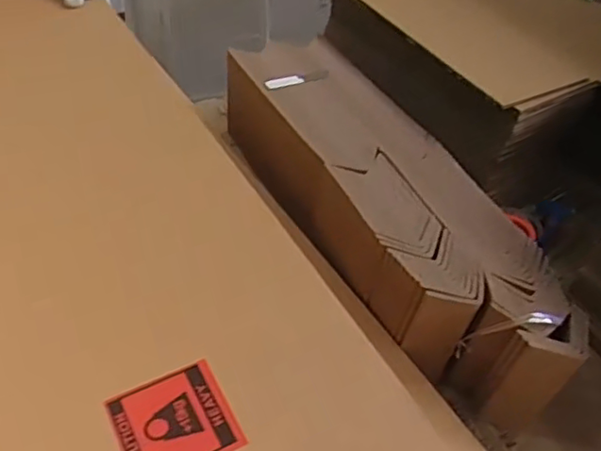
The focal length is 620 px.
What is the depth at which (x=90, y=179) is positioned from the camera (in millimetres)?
653

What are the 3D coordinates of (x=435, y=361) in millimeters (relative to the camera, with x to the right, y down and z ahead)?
(167, 168, 770)

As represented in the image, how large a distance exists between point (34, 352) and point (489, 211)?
0.55 meters

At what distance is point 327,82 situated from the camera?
0.96 m

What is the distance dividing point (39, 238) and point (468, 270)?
45.9cm

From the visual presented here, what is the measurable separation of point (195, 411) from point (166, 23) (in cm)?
150.0

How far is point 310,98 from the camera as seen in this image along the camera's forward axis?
929mm

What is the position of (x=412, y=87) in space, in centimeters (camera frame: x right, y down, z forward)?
(17.8, -21.9, 98.9)

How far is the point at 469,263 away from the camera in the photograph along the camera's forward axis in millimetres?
720

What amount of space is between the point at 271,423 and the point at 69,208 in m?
0.29

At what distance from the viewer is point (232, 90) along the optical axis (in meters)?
1.06

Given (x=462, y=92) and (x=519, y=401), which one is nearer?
(x=519, y=401)

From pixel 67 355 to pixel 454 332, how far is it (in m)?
0.44

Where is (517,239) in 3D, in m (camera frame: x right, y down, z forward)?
(0.263, 0.017, 0.757)

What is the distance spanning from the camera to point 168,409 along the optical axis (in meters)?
0.46

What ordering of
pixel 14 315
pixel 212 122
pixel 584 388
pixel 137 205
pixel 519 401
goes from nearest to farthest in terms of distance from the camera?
pixel 14 315 < pixel 137 205 < pixel 519 401 < pixel 584 388 < pixel 212 122

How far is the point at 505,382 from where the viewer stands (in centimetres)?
72.3

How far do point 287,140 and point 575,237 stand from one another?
472 mm

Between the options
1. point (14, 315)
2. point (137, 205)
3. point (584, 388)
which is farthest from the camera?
point (584, 388)

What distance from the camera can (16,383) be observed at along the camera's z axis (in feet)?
1.54

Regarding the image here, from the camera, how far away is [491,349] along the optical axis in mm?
709

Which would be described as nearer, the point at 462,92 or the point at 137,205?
the point at 137,205

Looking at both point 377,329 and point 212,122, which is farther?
point 212,122
